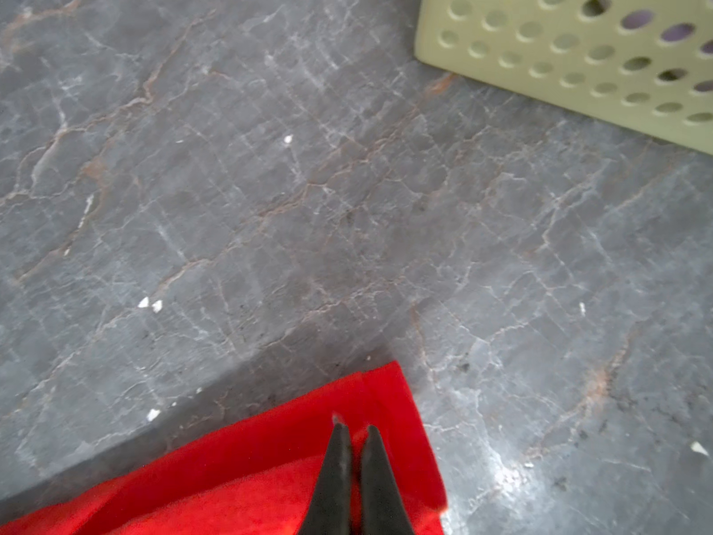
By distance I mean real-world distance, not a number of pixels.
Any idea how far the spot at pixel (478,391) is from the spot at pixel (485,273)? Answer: Roughly 2.2 inches in a straight line.
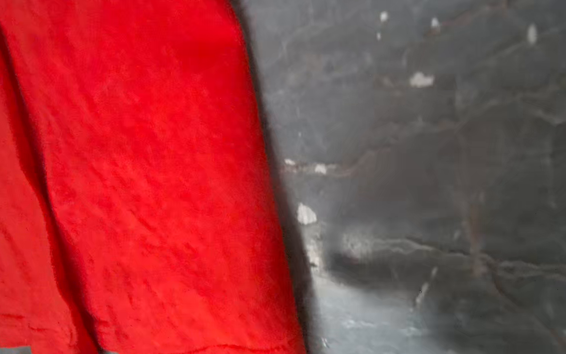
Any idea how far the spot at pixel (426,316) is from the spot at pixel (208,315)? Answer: Roughly 3.5 inches in a straight line.
